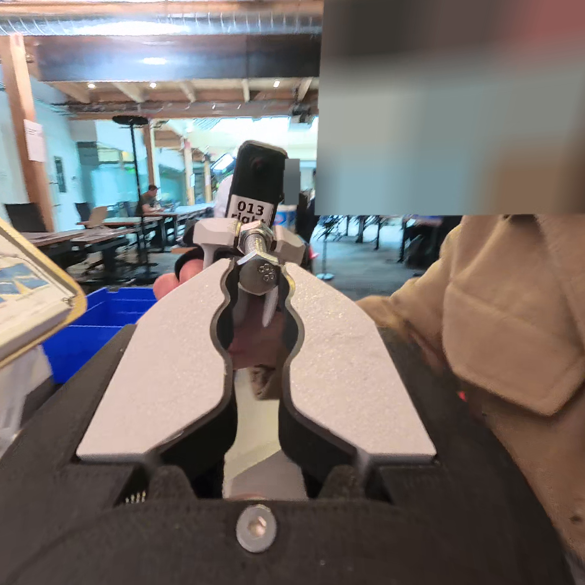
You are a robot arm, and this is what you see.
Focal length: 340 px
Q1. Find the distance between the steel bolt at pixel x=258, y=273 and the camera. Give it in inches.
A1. About 5.3 in.

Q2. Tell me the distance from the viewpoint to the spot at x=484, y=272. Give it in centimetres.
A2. About 33.8 cm.

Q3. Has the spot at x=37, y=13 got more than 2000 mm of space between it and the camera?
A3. Yes.

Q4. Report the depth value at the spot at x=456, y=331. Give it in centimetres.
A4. About 35.9 cm.

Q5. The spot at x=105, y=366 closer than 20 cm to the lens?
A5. Yes.

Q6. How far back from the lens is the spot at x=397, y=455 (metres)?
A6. About 0.065 m.

